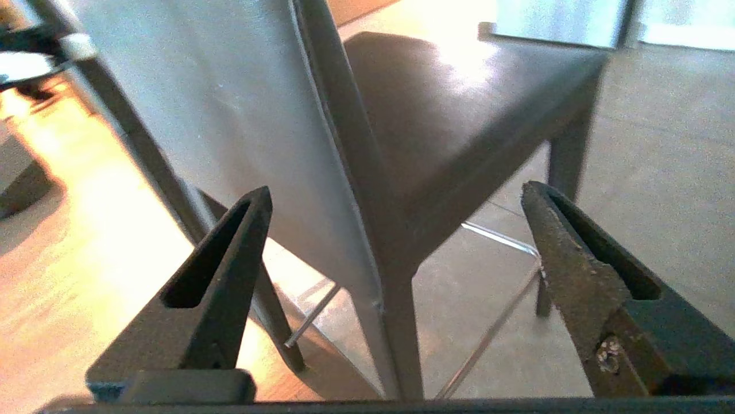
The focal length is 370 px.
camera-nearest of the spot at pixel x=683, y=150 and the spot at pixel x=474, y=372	The spot at pixel x=474, y=372
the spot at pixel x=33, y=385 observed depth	89.0 cm
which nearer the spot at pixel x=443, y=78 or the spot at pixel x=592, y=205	The spot at pixel x=443, y=78
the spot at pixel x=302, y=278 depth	96.1 cm
